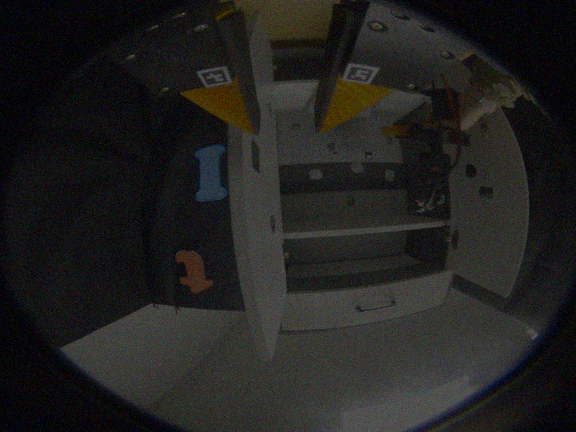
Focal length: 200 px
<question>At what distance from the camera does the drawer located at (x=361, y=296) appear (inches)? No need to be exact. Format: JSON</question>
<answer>{"value_in": 17}</answer>
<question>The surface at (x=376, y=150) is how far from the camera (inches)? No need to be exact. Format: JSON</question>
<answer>{"value_in": 25}</answer>
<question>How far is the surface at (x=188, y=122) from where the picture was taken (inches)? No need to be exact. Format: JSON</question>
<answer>{"value_in": 27}</answer>
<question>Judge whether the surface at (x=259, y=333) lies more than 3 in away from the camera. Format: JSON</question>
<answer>{"value": true}</answer>
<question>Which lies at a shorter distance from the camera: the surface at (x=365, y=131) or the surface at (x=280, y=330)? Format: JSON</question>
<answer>{"value": "surface at (x=280, y=330)"}</answer>
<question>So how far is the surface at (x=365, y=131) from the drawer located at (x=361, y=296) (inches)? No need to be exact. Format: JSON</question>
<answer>{"value_in": 26}</answer>
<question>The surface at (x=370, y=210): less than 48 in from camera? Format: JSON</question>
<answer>{"value": true}</answer>
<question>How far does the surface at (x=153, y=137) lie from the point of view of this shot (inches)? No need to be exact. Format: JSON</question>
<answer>{"value_in": 25}</answer>
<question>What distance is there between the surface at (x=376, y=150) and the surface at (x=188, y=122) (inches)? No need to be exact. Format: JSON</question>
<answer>{"value_in": 32}</answer>
